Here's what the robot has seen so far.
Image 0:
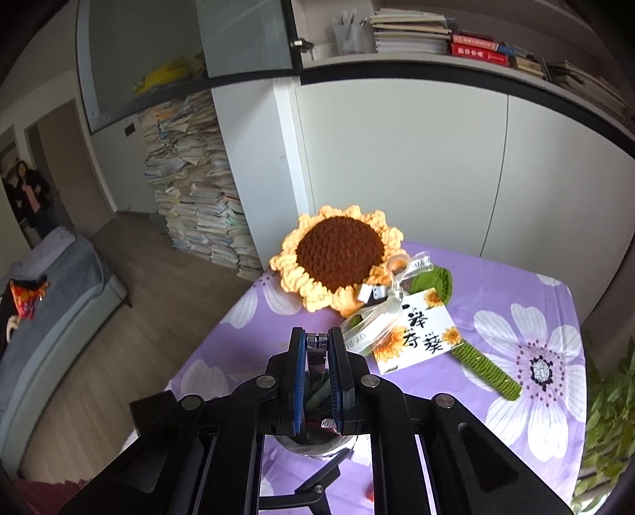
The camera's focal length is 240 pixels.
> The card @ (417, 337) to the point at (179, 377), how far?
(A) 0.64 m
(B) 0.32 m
(B) 0.32 m
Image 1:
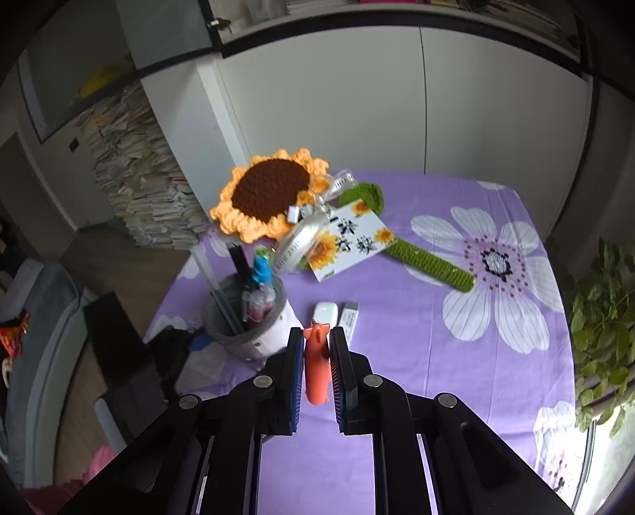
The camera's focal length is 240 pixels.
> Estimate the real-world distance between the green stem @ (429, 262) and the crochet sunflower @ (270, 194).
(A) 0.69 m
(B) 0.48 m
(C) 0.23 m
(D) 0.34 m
(C) 0.23 m
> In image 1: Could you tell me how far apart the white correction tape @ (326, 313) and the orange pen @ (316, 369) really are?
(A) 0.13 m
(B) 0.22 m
(A) 0.13 m
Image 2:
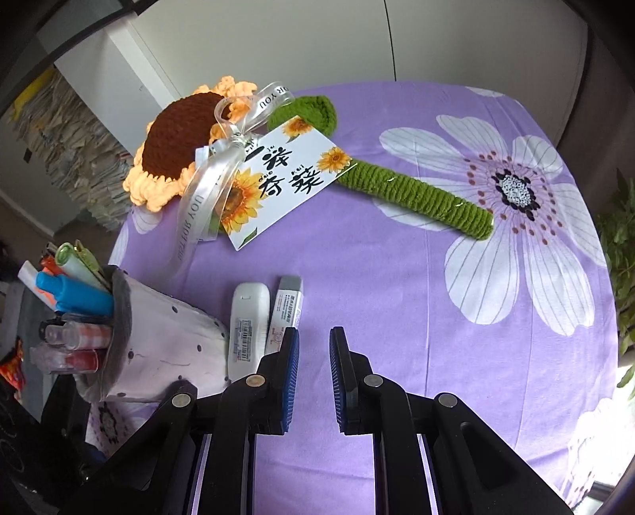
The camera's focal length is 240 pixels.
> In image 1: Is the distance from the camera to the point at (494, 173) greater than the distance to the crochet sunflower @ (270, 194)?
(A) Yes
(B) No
(A) Yes
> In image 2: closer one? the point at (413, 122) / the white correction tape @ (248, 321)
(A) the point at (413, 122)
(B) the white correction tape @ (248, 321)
(B) the white correction tape @ (248, 321)
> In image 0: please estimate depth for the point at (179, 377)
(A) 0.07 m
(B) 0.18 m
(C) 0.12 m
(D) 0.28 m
(D) 0.28 m
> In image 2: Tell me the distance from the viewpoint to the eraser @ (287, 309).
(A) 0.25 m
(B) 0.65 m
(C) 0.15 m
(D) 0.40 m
(C) 0.15 m
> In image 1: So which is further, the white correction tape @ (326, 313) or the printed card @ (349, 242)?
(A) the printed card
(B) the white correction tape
(A) the printed card
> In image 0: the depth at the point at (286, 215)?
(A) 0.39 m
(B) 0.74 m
(B) 0.74 m
